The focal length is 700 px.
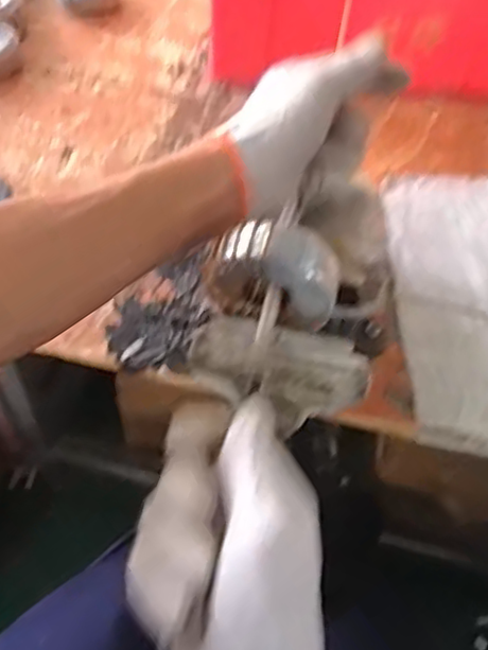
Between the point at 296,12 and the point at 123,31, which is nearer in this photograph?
the point at 296,12

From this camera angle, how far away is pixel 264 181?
433 mm

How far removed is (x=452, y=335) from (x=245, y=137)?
0.259 metres

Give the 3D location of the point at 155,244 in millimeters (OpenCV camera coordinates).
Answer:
(-52, -47, 406)

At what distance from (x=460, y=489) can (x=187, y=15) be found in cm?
83.4

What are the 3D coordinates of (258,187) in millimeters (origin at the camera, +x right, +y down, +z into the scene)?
(8, -85, 433)

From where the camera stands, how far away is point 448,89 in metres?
0.757

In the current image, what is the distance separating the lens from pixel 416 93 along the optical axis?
75.8 centimetres

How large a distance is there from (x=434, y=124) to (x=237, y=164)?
0.396m

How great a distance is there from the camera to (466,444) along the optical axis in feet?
1.747

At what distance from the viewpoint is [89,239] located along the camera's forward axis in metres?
0.378

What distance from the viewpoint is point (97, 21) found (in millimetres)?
806

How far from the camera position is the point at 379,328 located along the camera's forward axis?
56.6 cm

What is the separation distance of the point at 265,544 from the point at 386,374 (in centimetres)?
26.6

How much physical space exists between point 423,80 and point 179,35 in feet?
0.916

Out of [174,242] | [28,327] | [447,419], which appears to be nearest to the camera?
[28,327]

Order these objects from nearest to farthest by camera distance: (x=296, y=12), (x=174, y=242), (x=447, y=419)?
(x=174, y=242) < (x=447, y=419) < (x=296, y=12)

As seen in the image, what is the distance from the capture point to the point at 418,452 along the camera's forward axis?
113.0cm

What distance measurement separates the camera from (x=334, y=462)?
4.304 feet

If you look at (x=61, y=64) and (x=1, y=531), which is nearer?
(x=61, y=64)

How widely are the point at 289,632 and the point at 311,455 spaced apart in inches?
35.05

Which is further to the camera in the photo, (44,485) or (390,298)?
(44,485)

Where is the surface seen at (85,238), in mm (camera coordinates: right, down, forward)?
(-86, -47, 378)
